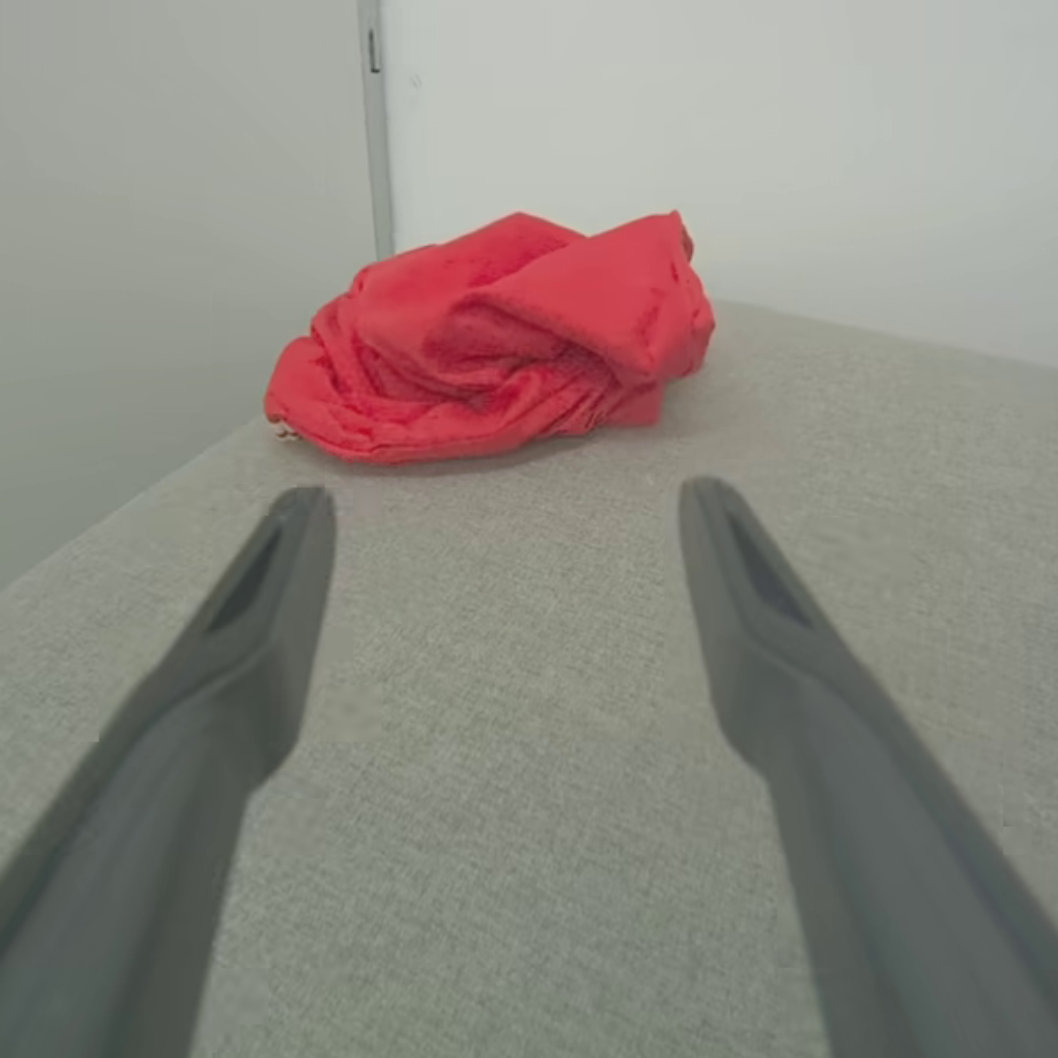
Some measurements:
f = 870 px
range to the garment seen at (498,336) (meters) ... 0.354
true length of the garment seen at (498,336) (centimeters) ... 19.6
